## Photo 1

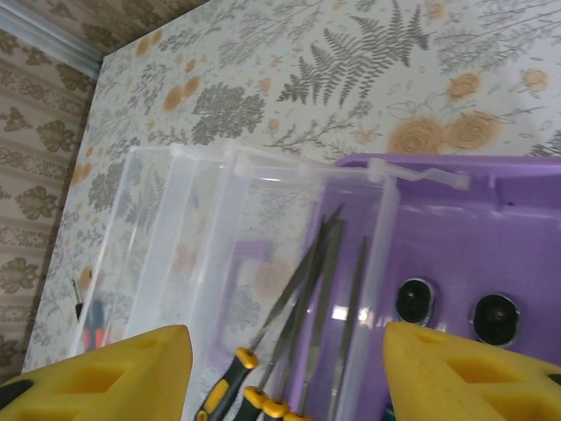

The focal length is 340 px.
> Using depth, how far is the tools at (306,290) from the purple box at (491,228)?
approx. 13.2 cm
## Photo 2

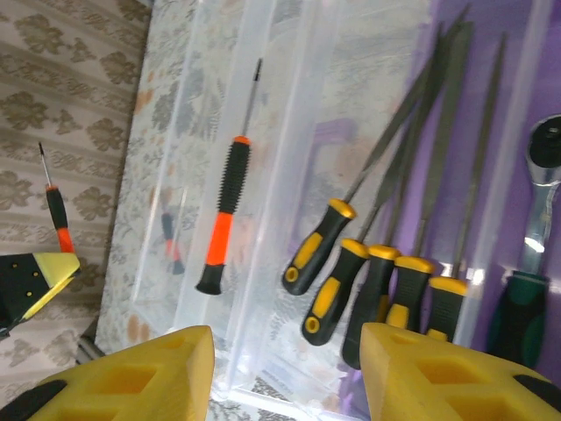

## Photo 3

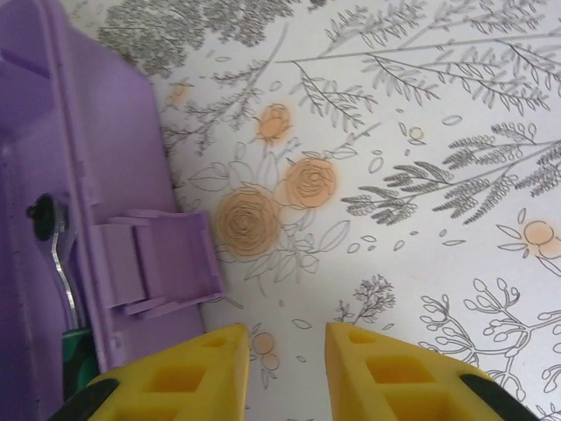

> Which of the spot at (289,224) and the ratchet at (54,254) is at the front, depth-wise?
the spot at (289,224)
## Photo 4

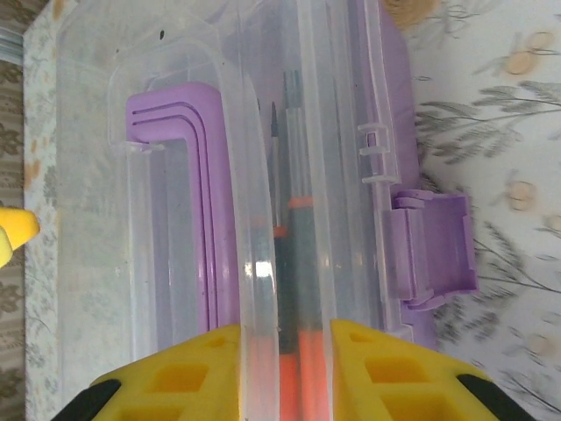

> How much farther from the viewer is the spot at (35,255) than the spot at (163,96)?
approx. 40.8 cm
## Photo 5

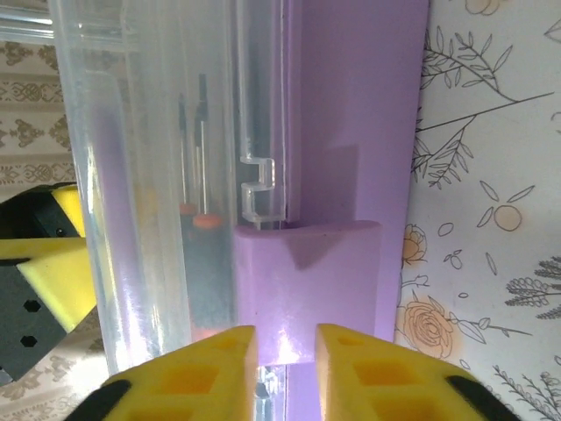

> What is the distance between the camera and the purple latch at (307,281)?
approx. 10.4 cm
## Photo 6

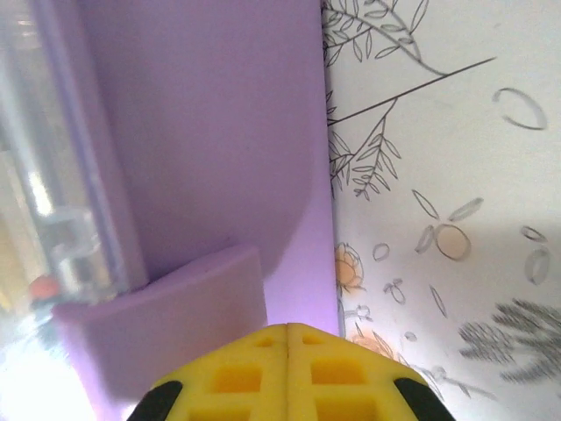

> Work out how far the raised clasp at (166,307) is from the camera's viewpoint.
approx. 7.5 cm
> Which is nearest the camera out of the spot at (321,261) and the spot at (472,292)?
the spot at (472,292)
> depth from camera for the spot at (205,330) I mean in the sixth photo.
approx. 8.3 cm
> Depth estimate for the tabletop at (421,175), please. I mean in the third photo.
approx. 16.1 cm
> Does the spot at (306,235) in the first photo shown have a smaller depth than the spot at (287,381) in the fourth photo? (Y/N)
N
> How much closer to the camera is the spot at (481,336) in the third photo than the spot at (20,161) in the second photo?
44.2 cm
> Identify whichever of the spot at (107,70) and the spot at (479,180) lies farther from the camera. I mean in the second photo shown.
the spot at (107,70)
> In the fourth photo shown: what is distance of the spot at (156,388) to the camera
approx. 6.6 cm
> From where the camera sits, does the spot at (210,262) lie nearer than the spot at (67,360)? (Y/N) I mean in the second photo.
Y
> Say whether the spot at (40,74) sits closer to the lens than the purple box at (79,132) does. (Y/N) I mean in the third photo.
N
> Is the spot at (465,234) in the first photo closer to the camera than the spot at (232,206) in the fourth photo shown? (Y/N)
N
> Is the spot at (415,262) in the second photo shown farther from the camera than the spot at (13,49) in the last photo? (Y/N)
Y
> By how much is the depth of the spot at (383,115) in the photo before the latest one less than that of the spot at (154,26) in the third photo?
7.9 cm
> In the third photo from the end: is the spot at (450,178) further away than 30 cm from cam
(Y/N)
N
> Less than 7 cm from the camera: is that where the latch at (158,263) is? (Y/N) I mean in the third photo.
N
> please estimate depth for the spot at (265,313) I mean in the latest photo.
approx. 9.6 cm
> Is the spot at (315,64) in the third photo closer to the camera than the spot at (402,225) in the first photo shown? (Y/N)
Y
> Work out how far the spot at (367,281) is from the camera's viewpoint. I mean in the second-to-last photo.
approx. 11.4 cm
